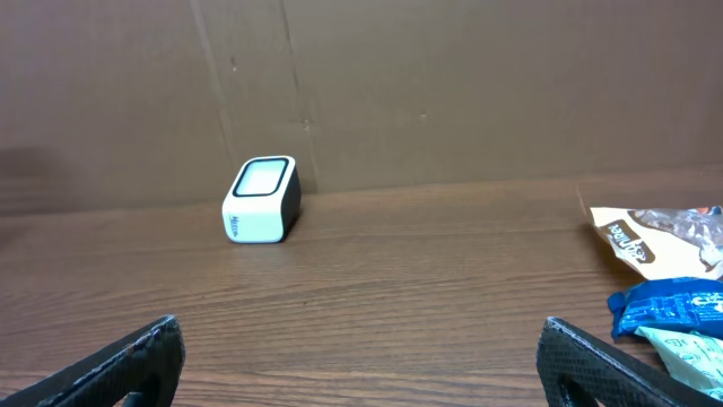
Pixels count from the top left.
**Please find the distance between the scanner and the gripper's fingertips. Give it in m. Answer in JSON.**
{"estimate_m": 0.437}

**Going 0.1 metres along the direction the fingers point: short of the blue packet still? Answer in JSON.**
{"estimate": true}

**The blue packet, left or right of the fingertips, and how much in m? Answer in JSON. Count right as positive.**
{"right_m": 0.237}

